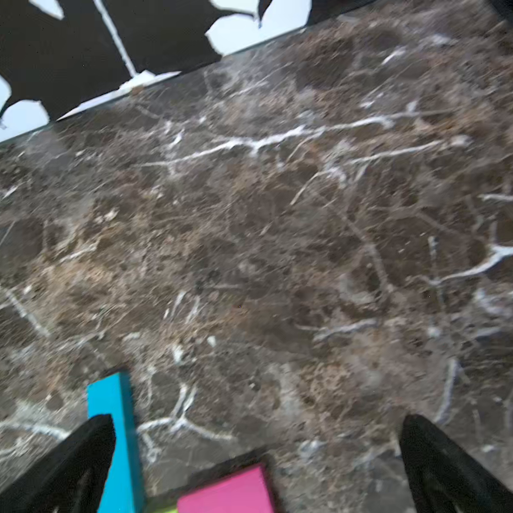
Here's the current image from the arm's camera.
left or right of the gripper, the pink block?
left

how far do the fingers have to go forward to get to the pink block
1.6 inches

